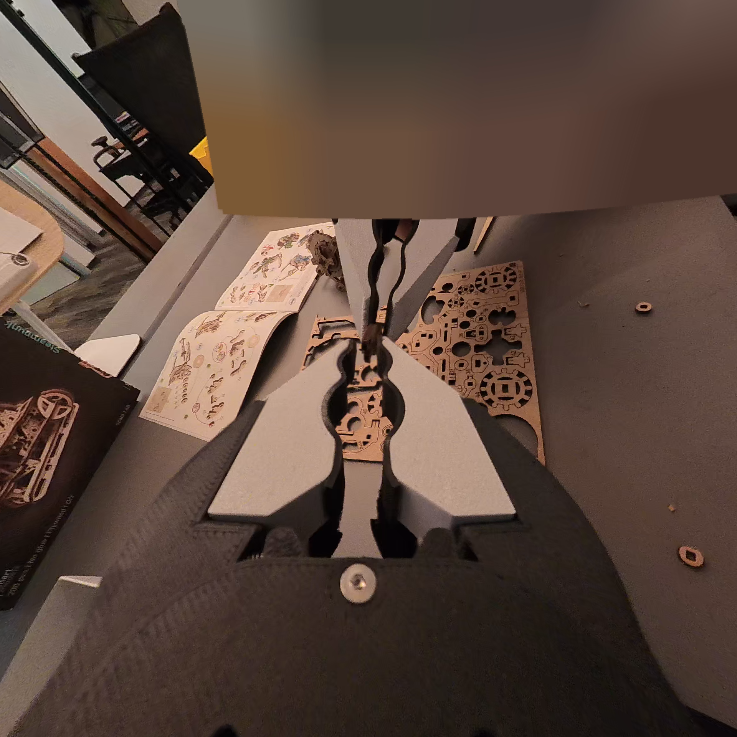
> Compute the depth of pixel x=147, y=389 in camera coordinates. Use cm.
35.4 cm
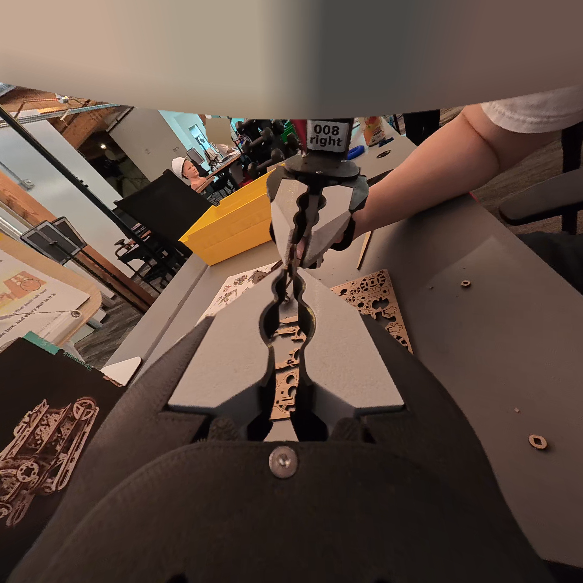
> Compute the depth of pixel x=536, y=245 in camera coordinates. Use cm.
34.1 cm
